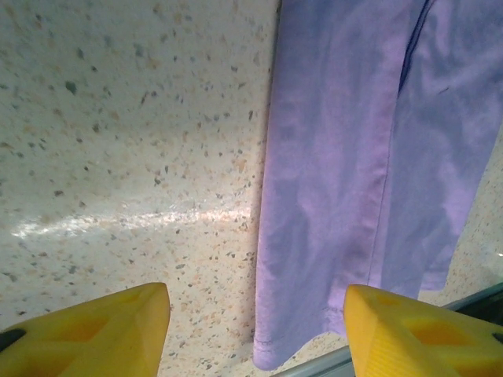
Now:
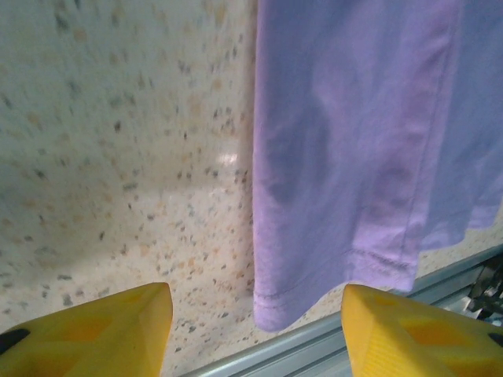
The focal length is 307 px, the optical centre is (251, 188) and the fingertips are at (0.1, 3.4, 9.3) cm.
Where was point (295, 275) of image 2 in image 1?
[285, 326]
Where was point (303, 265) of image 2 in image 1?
[291, 319]
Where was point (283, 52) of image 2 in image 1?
[279, 184]
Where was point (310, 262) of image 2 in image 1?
[296, 316]
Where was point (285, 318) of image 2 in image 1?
[277, 360]
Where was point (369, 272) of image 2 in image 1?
[341, 325]
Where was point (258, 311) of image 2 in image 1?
[257, 353]
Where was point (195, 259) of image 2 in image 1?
[215, 313]
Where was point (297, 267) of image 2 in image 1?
[286, 320]
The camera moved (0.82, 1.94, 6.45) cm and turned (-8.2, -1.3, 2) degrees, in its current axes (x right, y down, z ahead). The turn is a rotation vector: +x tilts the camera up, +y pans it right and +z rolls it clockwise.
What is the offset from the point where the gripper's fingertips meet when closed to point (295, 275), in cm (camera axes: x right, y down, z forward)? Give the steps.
Match in image 1: (285, 326)
Lens distortion: small
Corrected for the turn = (285, 326) rotated by (8.2, 1.3, -2) degrees = (294, 275)
Shift in x = 294 - 295 = -1 px, too small to triangulate
Depth ≈ 14.6 cm
Right of the camera = (x - centre x) · depth / focal length = (295 - 251) · 14.6 / 307 = 2.1 cm
Down from the camera = (y - centre y) · depth / focal length = (275 - 188) · 14.6 / 307 = 4.1 cm
Offset = (right, down, depth) - fingertips = (2.1, 4.1, 14.6) - (0.1, 3.4, 9.3) = (2.0, 0.7, 5.3) cm
Is that point where the fingertips would close? no
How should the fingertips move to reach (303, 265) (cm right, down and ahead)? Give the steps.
Match in image 1: (291, 319)
Lens distortion: small
Corrected for the turn = (291, 319) rotated by (8.2, 1.3, -2) degrees = (300, 269)
Shift in y = 269 - 265 = 4 px, too small to triangulate
Depth ≈ 14.7 cm
Right of the camera = (x - centre x) · depth / focal length = (303 - 251) · 14.7 / 307 = 2.5 cm
Down from the camera = (y - centre y) · depth / focal length = (265 - 188) · 14.7 / 307 = 3.7 cm
Offset = (right, down, depth) - fingertips = (2.5, 3.7, 14.7) - (0.1, 3.4, 9.3) = (2.4, 0.3, 5.4) cm
Is that point where the fingertips would close? no
